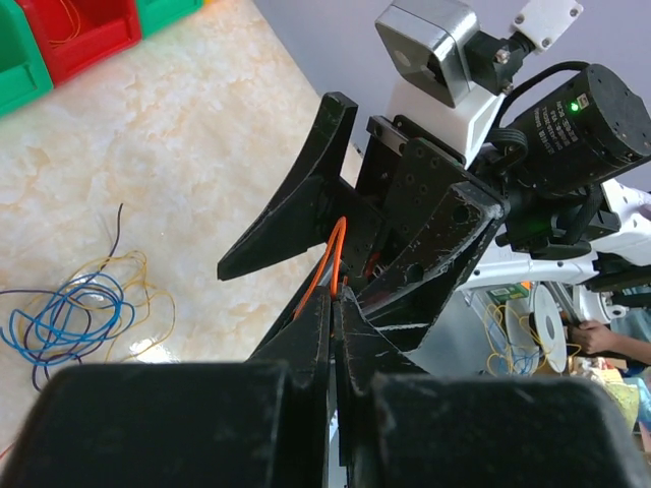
The camera is separated from the point at (495, 347) by 83.7 cm.
From where the picture was taken, the point at (35, 304) is about 31.4 cm away.
The point at (176, 167) lies at roughly 44.1 cm from the camera.
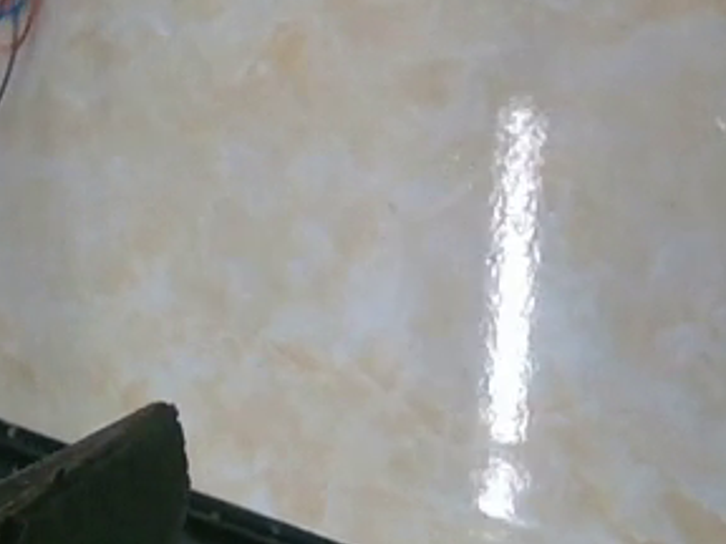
The camera is separated from the point at (180, 484) by 14.8 cm.
From where the picture was taken, the point at (13, 311) is about 48.3 cm away.
The point at (717, 404) lies at roughly 27.1 cm from the camera.
